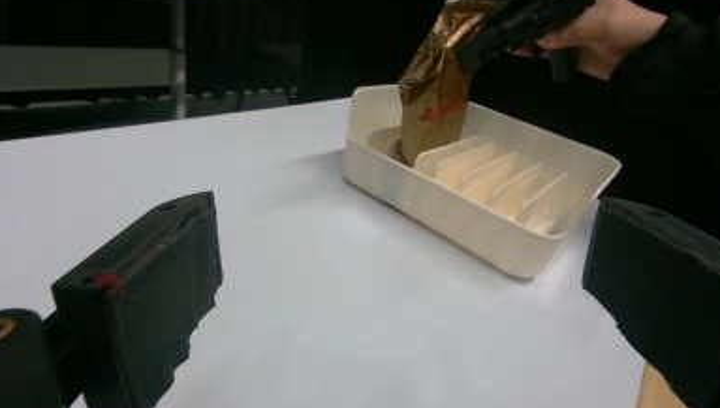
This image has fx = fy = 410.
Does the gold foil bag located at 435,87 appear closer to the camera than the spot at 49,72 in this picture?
yes
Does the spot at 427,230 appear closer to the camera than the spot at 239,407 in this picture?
no
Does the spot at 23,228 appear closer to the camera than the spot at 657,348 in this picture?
no
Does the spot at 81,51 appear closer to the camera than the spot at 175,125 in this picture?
no
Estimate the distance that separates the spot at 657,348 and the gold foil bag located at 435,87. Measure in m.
0.312m
